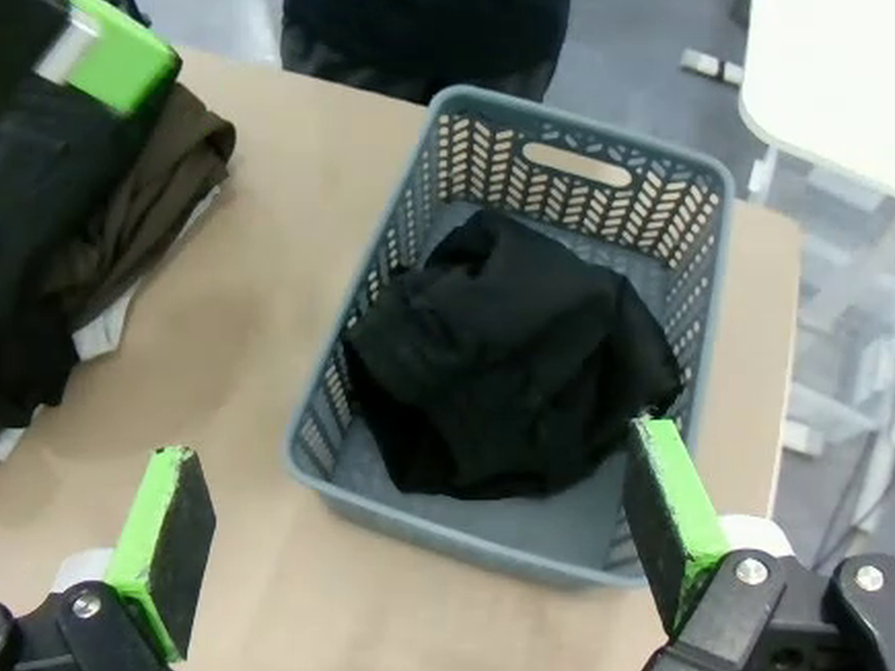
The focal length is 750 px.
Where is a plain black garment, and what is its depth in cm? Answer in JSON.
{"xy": [503, 355], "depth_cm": 41.9}
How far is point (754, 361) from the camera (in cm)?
56.8
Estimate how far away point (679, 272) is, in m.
0.57
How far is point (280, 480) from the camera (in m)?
0.51
